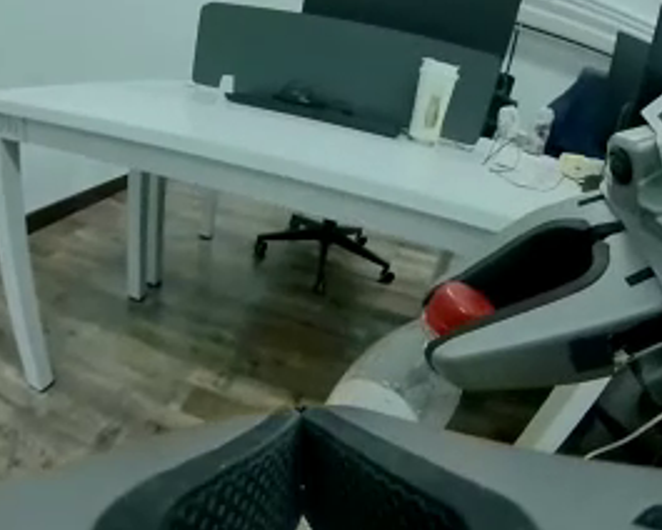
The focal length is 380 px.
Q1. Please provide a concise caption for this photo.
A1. Robotic gripper holding an object near a white office table

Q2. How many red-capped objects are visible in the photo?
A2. One

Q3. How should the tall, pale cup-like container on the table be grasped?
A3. It should be held gently but securely around its sides and kept upright.

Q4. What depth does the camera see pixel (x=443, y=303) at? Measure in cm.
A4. about 17.5 cm

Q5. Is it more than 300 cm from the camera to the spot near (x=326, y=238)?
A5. no

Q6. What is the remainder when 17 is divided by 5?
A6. The remainder when 17 is divided by 5 is 2.

